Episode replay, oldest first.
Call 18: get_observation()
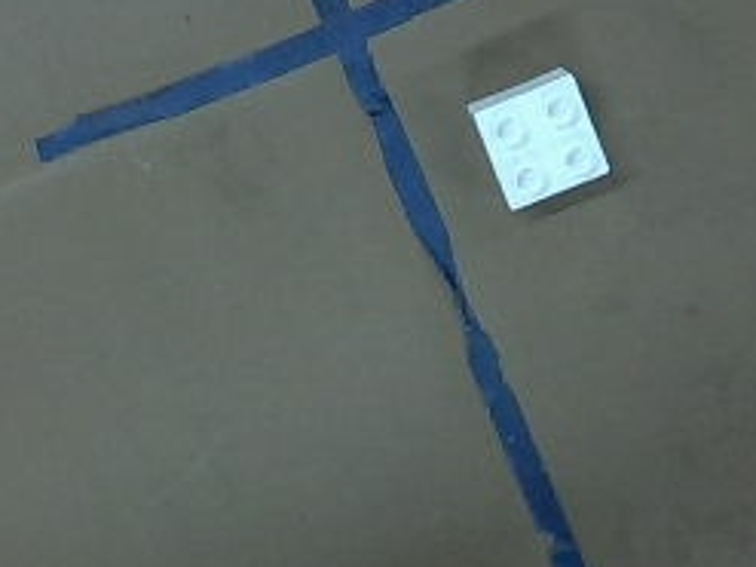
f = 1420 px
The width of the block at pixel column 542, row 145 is 0.03 m.
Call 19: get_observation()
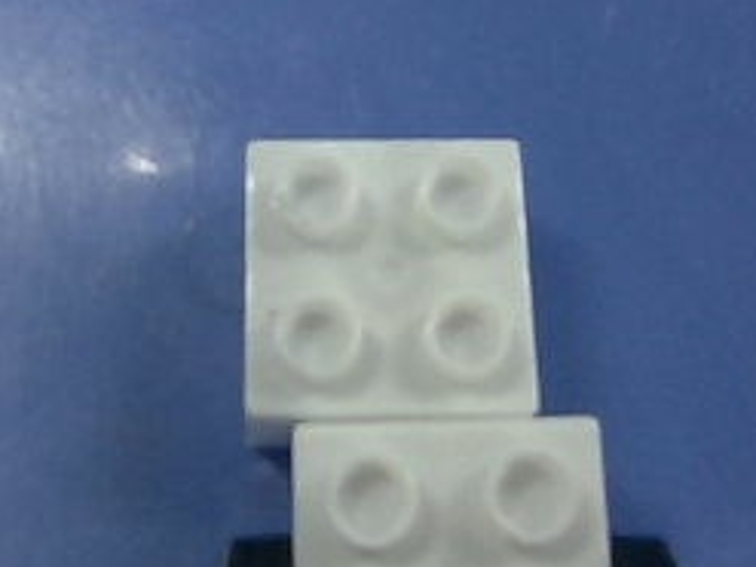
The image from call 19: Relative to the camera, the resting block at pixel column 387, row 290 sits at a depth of 0.16 m.
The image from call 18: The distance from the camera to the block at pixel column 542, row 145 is 0.42 m.
